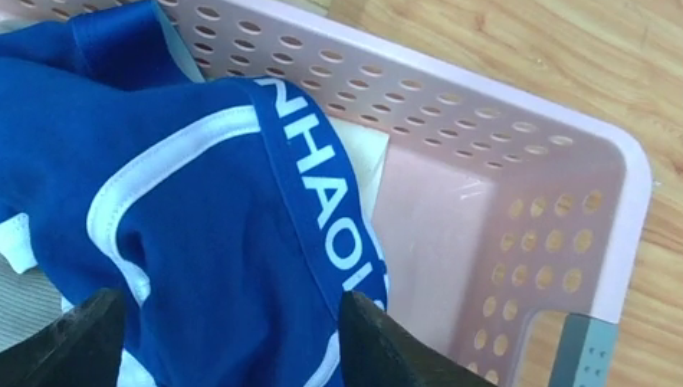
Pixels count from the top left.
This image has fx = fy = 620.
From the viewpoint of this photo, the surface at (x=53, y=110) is 6.9 inches away.
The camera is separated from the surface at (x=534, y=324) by 9.9 inches.
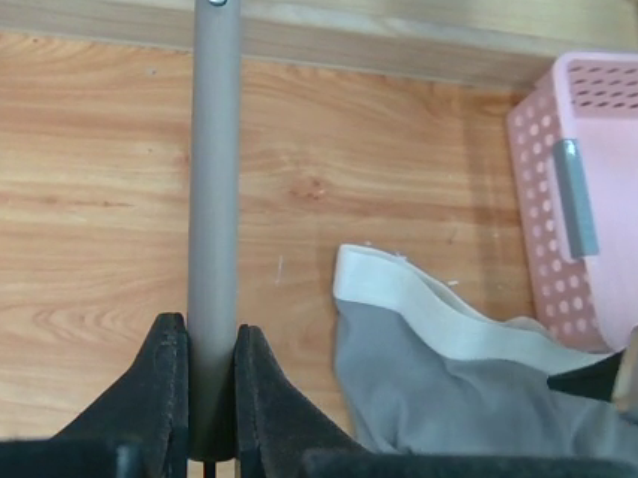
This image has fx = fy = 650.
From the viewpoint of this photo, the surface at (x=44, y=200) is 16.6 inches away.
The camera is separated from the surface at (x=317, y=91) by 19.9 inches.
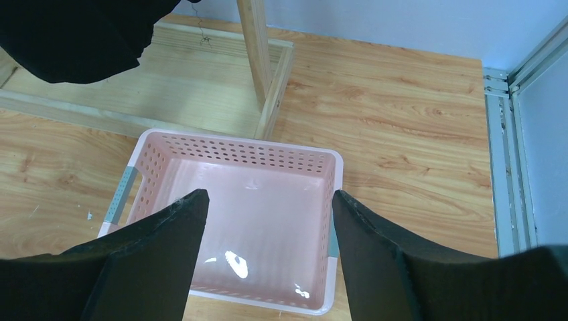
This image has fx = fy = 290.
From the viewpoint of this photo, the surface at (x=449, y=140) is 19.7 inches away.
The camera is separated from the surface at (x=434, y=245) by 3.1 inches.
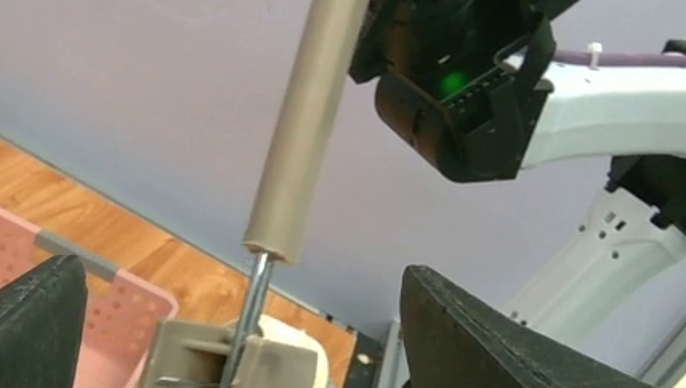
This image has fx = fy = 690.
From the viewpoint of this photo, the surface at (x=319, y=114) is 6.0 inches away.
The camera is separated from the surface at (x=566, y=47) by 31.2 inches.
